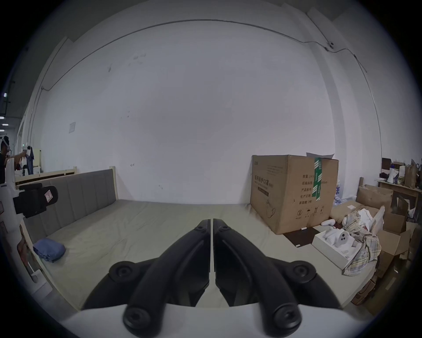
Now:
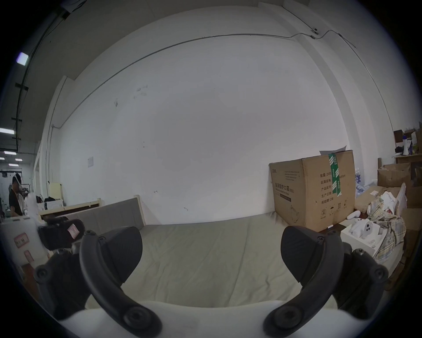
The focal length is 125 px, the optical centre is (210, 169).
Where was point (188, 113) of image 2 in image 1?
[180, 89]
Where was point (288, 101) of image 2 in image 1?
[284, 100]
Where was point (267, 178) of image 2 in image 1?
[248, 170]
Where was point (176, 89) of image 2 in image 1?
[174, 63]
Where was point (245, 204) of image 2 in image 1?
[221, 192]
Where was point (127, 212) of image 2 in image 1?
[100, 183]
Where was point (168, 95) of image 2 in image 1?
[164, 68]
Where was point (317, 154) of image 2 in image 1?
[303, 154]
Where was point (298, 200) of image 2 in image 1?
[276, 196]
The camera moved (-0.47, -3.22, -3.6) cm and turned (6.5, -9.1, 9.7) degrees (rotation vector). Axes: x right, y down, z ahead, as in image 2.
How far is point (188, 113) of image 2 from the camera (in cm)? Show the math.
In image 1: (180, 89)
Lens distortion: too large to triangulate
Depth by eye ~ 129.1 cm
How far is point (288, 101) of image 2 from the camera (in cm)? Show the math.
In image 1: (284, 100)
Lens distortion: too large to triangulate
Depth by eye ~ 114.6 cm
